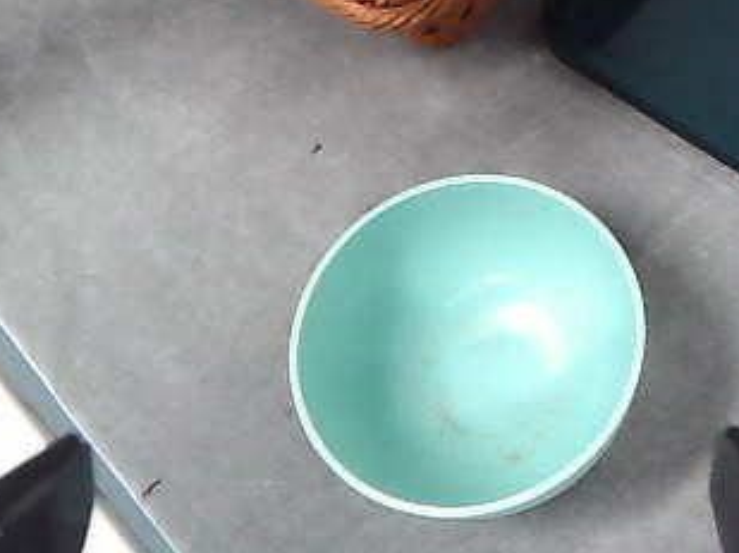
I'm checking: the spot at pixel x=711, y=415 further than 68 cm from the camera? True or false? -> False
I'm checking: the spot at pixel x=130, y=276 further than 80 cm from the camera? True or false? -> False
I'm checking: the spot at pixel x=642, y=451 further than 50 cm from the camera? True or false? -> False
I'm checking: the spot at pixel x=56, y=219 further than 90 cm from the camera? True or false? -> False
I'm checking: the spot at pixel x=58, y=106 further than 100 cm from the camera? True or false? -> False
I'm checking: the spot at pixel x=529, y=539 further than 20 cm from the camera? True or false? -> True
